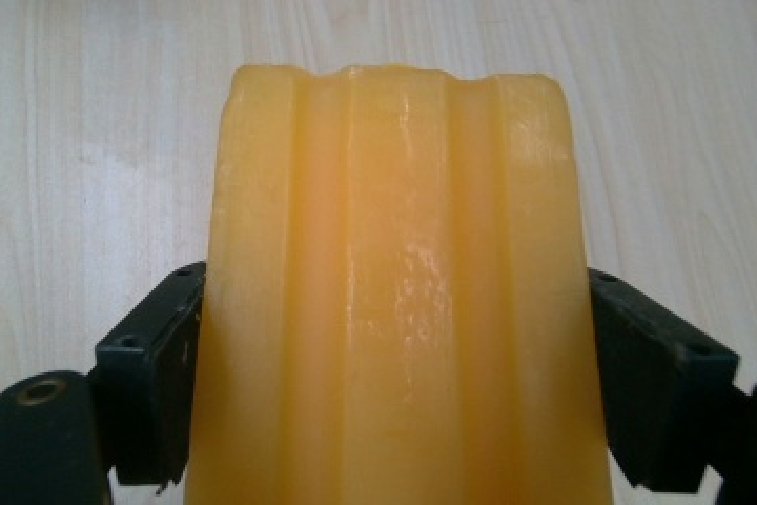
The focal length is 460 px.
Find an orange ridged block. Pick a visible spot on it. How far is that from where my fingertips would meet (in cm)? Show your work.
Where the fingertips would meet: at (378, 278), depth: about 11.2 cm
Orange ridged block: at (400, 390), depth: about 7.2 cm
Ahead = object depth - fingertip depth = 7.2 - 11.2 = -4.0 cm
Right of the fingertips: about 0.0 cm
Down from the fingertips: about 1.5 cm
Distance = sqrt(ahead^2 + right^2 + down^2) = sqrt((-4.0)^2 + 0.0^2 + 1.5^2) = 4.3 cm
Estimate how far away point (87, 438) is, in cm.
5.2
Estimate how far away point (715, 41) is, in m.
0.271
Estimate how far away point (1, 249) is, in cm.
21.4
